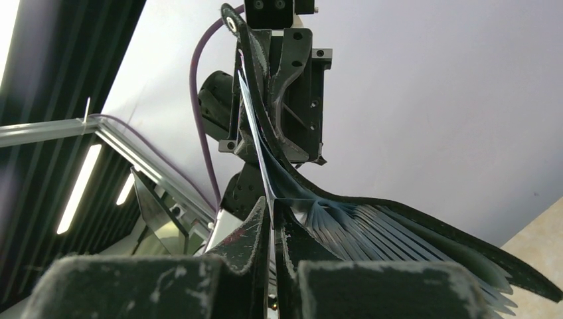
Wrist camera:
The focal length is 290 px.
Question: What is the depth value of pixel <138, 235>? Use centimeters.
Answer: ~438.4 centimeters.

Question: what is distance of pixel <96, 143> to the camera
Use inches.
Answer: ~102.5 inches.

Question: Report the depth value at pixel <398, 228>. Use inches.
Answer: ~5.3 inches.

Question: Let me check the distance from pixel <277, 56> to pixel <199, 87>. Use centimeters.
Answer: ~53.2 centimeters.

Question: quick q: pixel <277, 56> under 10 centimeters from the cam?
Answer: No.

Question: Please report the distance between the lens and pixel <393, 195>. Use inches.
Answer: ~24.6 inches.

